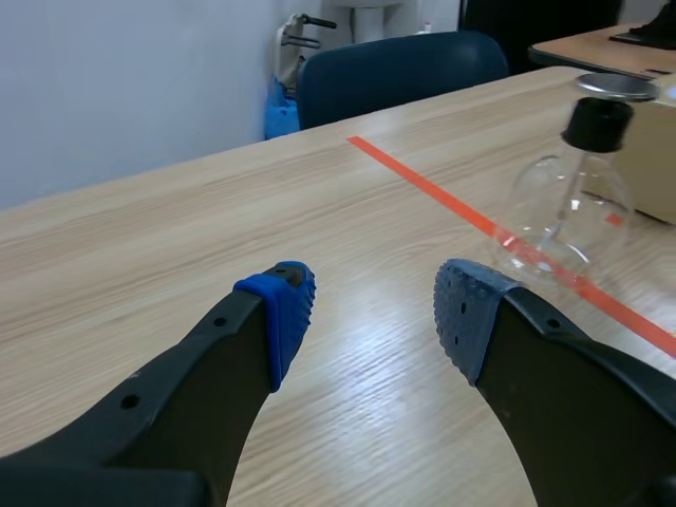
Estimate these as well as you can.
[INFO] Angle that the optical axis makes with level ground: 39 degrees
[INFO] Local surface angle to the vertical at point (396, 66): 45 degrees
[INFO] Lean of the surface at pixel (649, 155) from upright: 2 degrees
